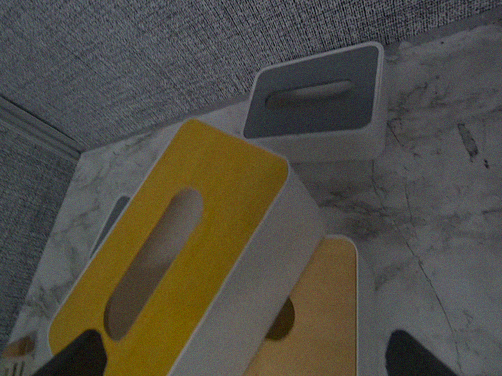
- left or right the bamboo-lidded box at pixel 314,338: Right.
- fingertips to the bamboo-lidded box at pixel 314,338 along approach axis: 9 cm.
